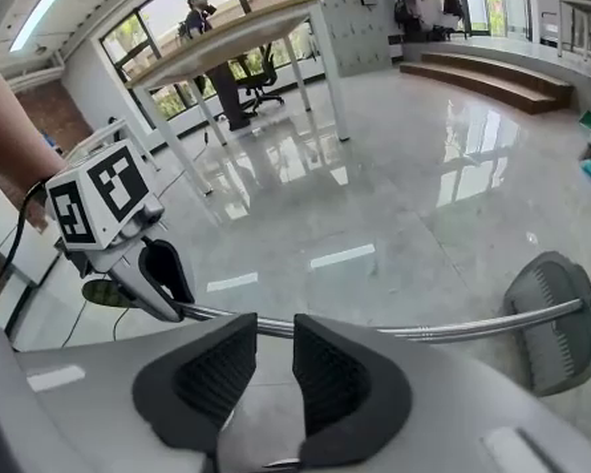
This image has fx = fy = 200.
Does pixel 407,109 appear closer to the camera than pixel 411,262 in this picture?

No

What's the camera depth reading for pixel 145,233?

Roughly 18.8 cm

Is pixel 108,234 more distant from the camera than 5 cm?

Yes

How far into the scene is pixel 344,318, counting from the camera?

Roughly 49.2 cm

Is pixel 251,113 more in the foreground than pixel 223,149?

No

